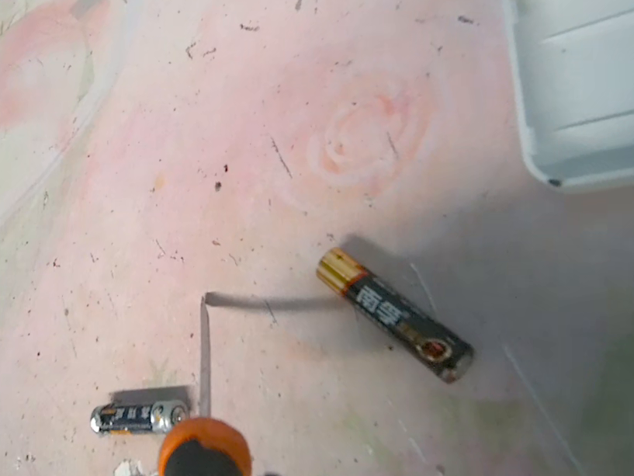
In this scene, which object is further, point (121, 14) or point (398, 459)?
point (121, 14)

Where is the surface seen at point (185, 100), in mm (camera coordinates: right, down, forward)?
(-55, -53, 210)

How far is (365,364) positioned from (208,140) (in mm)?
98

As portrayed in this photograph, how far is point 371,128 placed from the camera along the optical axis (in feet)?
0.547

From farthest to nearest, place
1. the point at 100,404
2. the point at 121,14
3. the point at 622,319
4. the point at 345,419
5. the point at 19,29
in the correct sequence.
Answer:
the point at 19,29, the point at 121,14, the point at 100,404, the point at 345,419, the point at 622,319

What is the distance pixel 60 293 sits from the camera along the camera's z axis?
0.227 m

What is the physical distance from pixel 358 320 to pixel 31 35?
27.4 centimetres

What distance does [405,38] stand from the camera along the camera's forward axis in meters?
0.167

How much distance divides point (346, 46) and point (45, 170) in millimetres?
174

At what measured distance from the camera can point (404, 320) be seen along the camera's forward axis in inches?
5.54

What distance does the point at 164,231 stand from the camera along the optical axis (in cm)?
20.1

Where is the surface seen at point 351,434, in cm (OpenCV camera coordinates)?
(0.7, 4.9, 15.1)

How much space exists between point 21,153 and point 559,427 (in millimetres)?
273

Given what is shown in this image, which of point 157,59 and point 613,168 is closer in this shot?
point 613,168

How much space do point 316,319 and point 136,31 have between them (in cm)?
16.3

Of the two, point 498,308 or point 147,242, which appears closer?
point 498,308

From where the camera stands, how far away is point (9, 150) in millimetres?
281

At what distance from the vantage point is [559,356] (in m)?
0.133

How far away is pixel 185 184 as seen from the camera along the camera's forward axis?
0.201 metres

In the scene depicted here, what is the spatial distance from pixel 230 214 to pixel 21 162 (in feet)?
0.532

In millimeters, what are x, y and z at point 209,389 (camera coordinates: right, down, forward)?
(-37, 48, 176)

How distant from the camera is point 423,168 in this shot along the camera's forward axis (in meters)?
0.157

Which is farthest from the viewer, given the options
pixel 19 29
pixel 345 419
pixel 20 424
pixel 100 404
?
pixel 19 29
